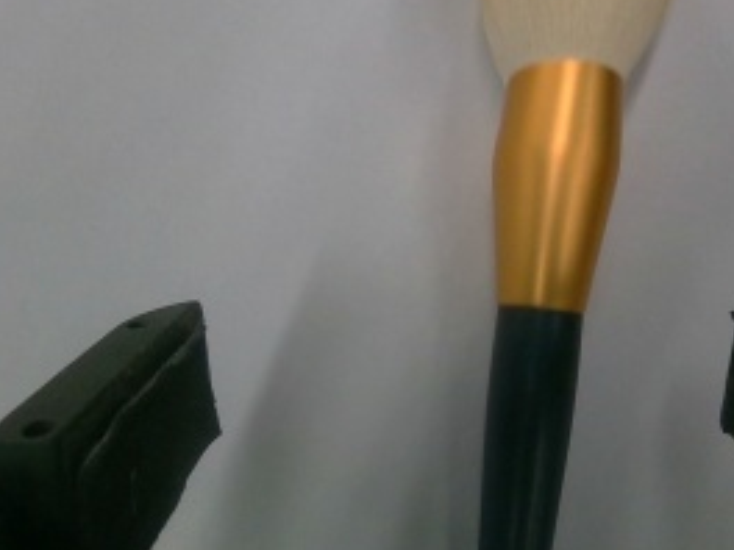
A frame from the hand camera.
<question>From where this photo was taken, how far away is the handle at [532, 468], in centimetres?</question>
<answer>11 centimetres</answer>
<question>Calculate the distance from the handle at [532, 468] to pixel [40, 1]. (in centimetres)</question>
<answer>15 centimetres</answer>
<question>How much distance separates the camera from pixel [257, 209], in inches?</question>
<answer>5 inches</answer>
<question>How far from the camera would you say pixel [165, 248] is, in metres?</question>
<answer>0.14 metres</answer>
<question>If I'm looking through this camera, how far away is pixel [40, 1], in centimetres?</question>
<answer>15 centimetres</answer>
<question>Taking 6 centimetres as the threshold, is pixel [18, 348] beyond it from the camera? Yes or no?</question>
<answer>yes</answer>
